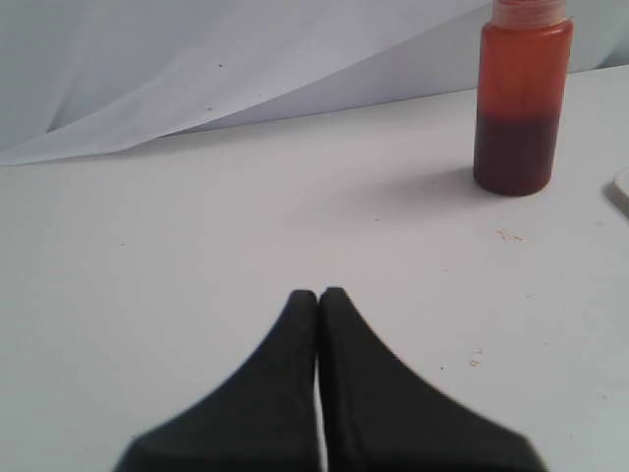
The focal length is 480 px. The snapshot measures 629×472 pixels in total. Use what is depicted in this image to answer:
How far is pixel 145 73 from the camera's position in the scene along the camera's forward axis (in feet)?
2.071

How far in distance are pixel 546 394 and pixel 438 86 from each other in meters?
0.493

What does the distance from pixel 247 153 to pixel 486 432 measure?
58.7 centimetres

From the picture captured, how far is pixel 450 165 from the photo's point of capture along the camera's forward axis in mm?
536

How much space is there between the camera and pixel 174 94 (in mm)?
649

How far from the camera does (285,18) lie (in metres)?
0.602

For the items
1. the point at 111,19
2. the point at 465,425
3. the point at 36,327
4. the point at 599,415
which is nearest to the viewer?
the point at 465,425

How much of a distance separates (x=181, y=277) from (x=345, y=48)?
14.53 inches

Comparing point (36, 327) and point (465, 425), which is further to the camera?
point (36, 327)

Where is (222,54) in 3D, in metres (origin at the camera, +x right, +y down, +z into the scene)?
(-0.116, -0.204, 0.622)

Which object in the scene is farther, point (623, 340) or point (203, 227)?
point (203, 227)

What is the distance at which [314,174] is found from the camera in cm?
56.1

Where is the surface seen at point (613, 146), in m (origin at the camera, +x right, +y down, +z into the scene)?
(0.320, -0.072, 0.520)

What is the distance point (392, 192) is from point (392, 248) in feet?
0.306

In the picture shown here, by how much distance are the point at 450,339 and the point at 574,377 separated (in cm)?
7.7

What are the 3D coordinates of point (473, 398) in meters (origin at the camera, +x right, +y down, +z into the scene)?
(0.099, 0.114, 0.302)

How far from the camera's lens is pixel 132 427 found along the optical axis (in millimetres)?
321

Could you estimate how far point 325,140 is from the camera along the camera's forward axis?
63.2cm

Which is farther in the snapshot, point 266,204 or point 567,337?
point 266,204

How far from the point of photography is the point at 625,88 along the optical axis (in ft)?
2.064

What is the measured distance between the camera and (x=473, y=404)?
11.71 inches

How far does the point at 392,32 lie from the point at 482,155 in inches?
9.58

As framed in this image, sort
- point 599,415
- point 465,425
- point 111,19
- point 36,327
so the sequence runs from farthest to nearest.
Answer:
1. point 111,19
2. point 36,327
3. point 599,415
4. point 465,425
